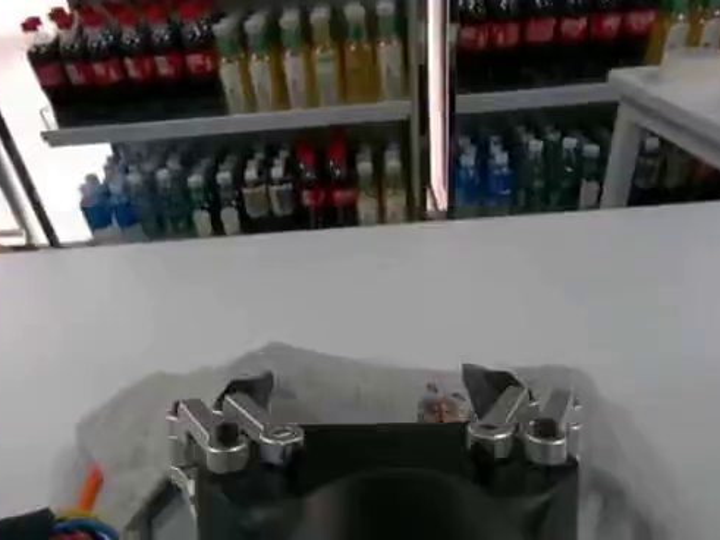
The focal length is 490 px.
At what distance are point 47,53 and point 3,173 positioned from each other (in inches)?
42.03

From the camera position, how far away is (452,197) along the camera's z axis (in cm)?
120.4

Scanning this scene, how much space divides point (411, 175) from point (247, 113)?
42.4 centimetres

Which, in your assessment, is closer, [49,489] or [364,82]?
[49,489]

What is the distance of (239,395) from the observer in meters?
0.170

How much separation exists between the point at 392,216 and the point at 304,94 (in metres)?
0.362

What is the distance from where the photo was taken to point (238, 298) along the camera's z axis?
1.216ft

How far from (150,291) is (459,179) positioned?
931mm

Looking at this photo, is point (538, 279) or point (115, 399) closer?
point (115, 399)

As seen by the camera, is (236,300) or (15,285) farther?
(15,285)

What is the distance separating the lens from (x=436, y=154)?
41.81 inches

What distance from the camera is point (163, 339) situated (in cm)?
33.6

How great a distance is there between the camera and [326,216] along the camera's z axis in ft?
4.130

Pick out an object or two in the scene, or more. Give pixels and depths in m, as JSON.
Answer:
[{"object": "T-shirt", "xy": [326, 374], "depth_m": 0.295}]

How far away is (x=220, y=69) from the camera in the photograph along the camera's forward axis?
3.630ft

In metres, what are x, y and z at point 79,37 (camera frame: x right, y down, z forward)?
(-0.630, -0.522, 1.089)

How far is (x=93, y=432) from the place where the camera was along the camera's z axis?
265mm

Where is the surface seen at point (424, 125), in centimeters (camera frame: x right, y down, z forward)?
(14.3, -31.9, 108.1)
